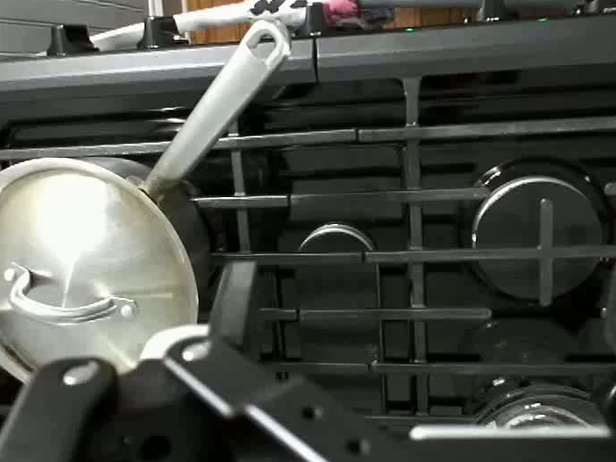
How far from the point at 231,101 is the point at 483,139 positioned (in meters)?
0.215

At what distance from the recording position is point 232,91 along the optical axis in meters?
0.416

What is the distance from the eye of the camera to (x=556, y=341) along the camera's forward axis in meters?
0.549

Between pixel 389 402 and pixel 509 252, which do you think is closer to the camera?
pixel 509 252

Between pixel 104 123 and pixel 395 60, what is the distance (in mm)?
260

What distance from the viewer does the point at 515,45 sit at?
1.589 feet

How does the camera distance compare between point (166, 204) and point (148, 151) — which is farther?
point (148, 151)

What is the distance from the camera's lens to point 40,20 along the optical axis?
2.997ft

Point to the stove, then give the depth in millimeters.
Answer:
(539, 47), 483 millimeters

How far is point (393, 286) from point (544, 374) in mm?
142

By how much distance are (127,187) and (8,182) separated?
9.9cm

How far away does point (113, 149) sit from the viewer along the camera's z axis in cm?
56.4

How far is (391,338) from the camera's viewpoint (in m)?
0.576

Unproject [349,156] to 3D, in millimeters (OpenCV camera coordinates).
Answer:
(34, -62, 539)

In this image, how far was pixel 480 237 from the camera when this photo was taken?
0.536 metres

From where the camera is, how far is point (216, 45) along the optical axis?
53.2cm

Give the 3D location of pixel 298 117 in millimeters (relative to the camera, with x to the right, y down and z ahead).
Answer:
(-8, -93, 534)
